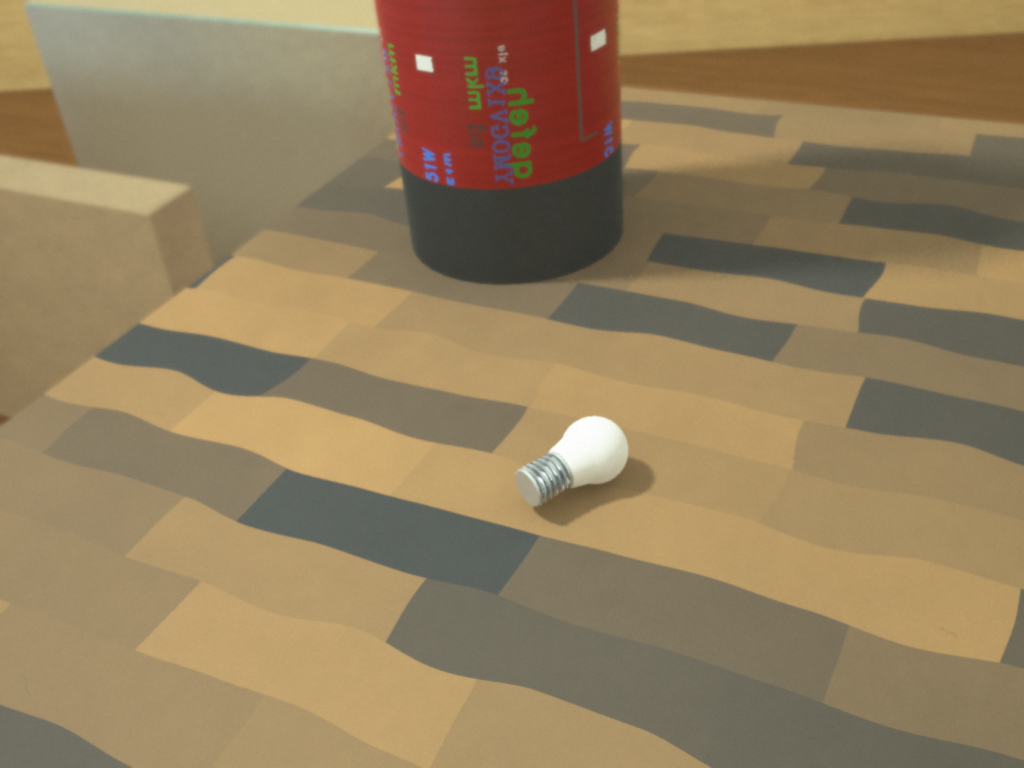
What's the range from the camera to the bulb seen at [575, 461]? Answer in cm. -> 30.0 cm
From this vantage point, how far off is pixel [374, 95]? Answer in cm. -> 156.4 cm
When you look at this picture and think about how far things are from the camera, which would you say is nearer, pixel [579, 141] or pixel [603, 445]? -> pixel [603, 445]
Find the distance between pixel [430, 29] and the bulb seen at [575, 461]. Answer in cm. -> 15.8 cm
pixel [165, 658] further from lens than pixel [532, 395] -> no
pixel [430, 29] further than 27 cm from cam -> yes
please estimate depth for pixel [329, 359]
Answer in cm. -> 37.8 cm
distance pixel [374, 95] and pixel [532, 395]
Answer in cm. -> 130.2 cm
